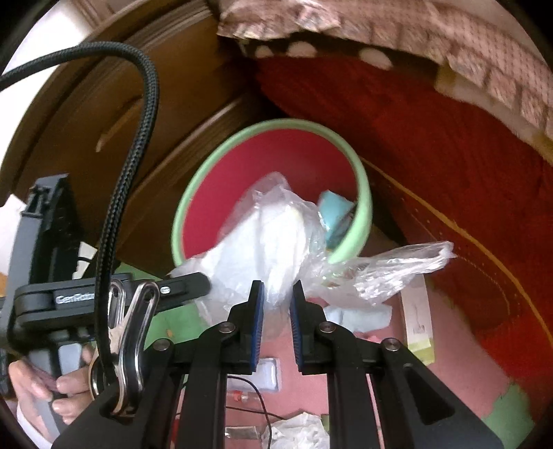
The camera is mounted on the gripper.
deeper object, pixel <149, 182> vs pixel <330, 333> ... pixel <149, 182>
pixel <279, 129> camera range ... 0.274 metres
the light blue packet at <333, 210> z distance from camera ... 0.243 metres
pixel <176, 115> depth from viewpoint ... 0.241 metres
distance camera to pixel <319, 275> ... 0.146 metres
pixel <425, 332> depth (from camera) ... 0.268 metres
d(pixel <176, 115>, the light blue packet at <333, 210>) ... 0.249 metres
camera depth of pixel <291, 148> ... 0.301 metres
